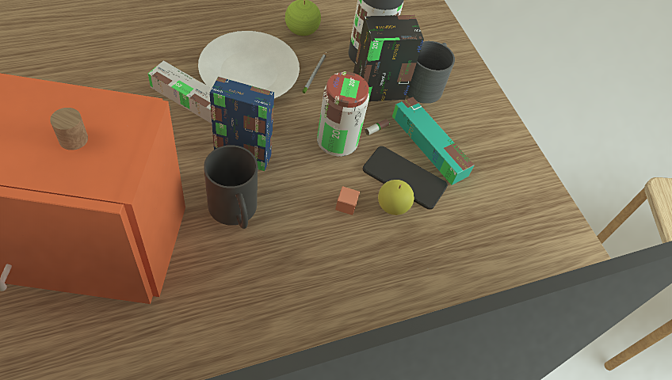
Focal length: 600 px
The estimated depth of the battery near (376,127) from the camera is 116cm.
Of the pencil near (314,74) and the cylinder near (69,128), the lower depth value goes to the cylinder.
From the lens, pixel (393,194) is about 102cm away.
